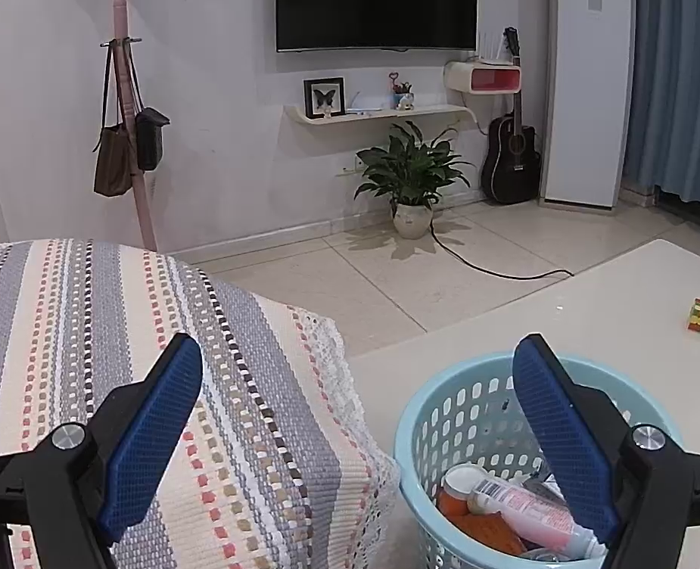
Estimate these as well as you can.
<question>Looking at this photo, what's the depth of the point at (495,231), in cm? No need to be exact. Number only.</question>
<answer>224</answer>
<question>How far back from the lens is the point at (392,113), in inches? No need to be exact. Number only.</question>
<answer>79</answer>
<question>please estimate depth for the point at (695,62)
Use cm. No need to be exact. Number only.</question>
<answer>180</answer>
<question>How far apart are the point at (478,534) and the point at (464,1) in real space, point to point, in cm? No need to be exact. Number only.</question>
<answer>227</answer>
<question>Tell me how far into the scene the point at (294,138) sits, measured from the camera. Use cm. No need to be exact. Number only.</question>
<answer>197</answer>
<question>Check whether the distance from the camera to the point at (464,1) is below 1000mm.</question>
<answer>no</answer>
